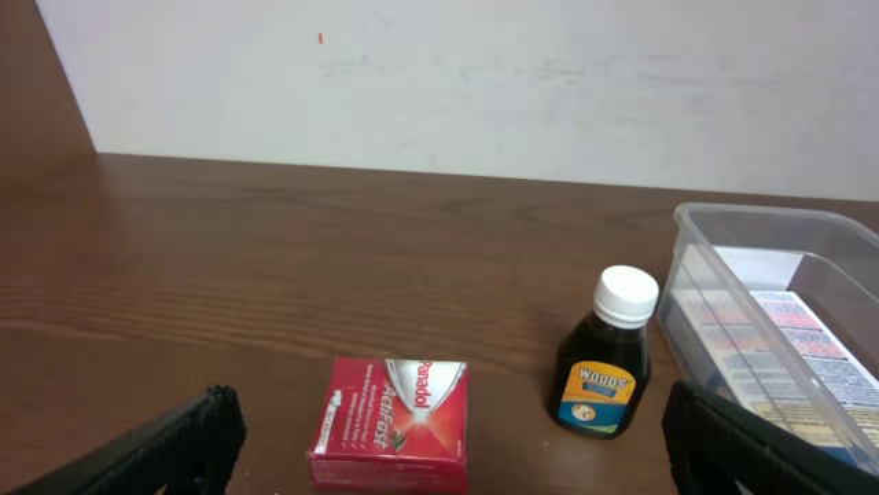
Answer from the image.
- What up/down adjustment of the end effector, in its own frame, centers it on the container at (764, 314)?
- Down by 7.2 centimeters
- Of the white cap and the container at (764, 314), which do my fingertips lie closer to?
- The white cap
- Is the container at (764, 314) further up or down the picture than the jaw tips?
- Up
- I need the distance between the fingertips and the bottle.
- 17.6 centimeters
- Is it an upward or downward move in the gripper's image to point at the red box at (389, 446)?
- Down
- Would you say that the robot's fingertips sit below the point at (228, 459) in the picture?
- No
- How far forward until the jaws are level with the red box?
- 9.6 centimeters
